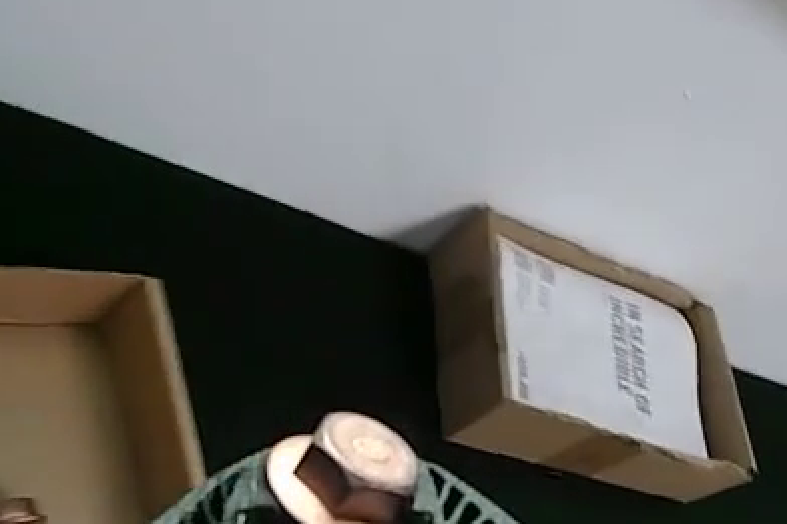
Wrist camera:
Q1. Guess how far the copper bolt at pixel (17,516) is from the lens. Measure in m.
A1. The distance between the lens and the copper bolt at pixel (17,516) is 0.287 m.

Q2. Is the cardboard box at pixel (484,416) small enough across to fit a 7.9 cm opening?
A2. No

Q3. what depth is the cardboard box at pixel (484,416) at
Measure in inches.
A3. The distance from the camera to the cardboard box at pixel (484,416) is 16.8 in.

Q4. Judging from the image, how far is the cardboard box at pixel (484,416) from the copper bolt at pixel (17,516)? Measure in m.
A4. A string stretched from the cardboard box at pixel (484,416) to the copper bolt at pixel (17,516) would measure 0.211 m.

